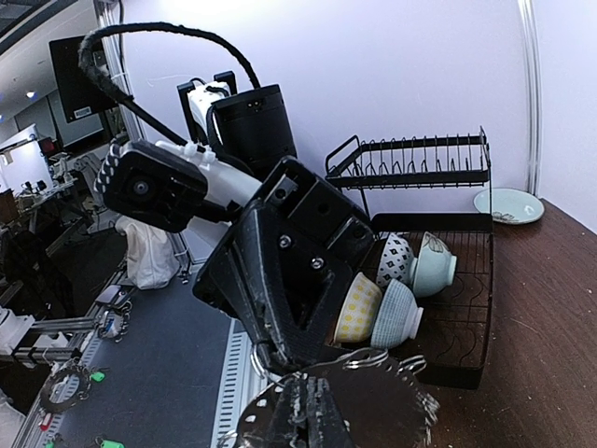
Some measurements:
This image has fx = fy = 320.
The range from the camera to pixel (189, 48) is 59.5 cm.
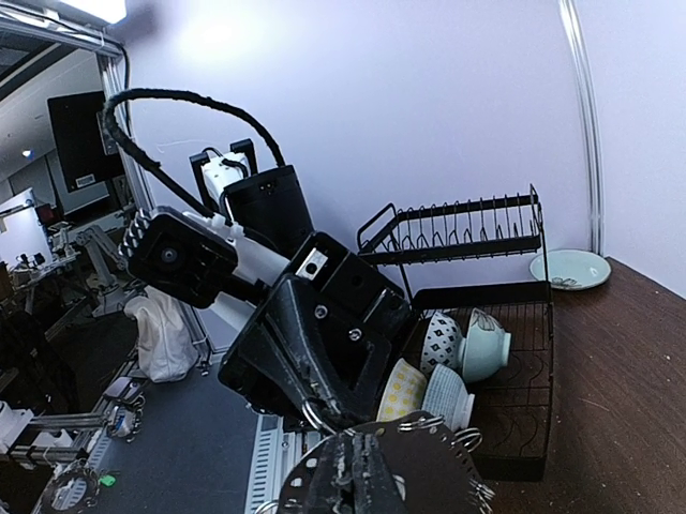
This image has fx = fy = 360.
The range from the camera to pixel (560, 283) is 70.3 cm.
